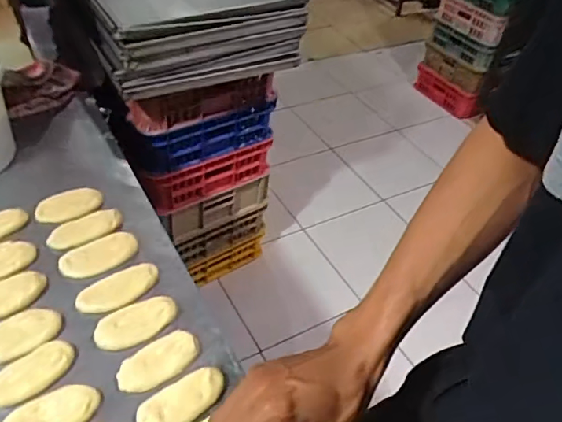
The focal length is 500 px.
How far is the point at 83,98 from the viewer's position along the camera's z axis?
3.364 feet

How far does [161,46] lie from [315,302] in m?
1.004

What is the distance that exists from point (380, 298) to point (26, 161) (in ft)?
2.325

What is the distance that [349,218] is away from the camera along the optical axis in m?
2.032

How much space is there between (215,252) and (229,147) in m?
0.402

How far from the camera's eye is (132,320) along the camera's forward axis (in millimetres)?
632

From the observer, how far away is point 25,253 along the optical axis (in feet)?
2.264

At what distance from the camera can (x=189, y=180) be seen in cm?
136.4

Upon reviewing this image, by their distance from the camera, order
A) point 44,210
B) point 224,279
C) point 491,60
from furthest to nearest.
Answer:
point 491,60, point 224,279, point 44,210

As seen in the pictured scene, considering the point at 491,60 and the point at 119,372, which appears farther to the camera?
the point at 491,60

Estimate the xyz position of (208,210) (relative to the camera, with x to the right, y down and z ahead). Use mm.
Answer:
(-216, -1, 1494)

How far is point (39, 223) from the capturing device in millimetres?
745

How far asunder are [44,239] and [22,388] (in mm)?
235

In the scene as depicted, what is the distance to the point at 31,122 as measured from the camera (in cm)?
94.6

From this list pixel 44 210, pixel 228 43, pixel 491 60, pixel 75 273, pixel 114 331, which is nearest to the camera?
pixel 114 331

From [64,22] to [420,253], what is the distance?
1263 millimetres

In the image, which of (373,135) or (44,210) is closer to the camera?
(44,210)

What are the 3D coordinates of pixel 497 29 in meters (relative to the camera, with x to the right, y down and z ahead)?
(1.019, -0.853, 2.334)

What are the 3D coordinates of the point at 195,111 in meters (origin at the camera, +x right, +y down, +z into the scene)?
(-0.213, -0.247, 1.241)

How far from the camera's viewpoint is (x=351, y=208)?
2071mm

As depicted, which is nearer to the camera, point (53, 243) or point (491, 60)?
point (53, 243)

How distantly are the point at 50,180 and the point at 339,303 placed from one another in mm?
1104

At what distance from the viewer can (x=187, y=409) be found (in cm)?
56.4
